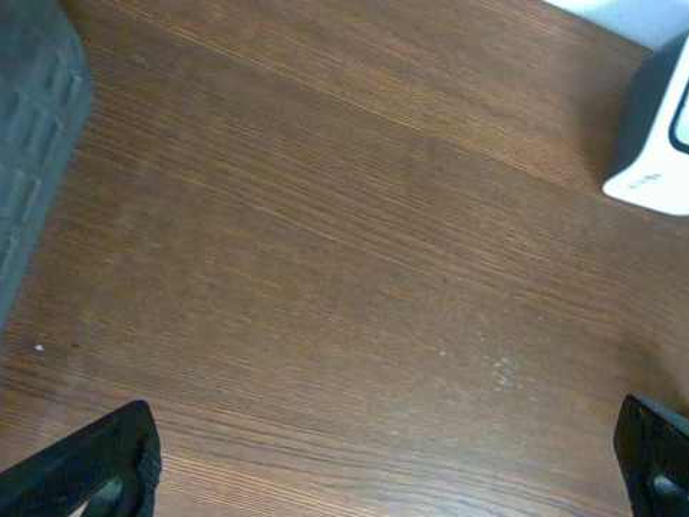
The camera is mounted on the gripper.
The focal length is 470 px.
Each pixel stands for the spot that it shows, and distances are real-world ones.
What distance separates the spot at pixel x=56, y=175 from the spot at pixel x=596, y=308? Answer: 41.2 centimeters
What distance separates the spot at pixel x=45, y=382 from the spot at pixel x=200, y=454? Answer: 11.3 centimeters
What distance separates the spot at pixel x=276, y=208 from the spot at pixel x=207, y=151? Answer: 6.5 centimeters
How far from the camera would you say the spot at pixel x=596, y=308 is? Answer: 36.2 centimeters
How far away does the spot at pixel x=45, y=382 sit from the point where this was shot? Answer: 33.0 centimeters
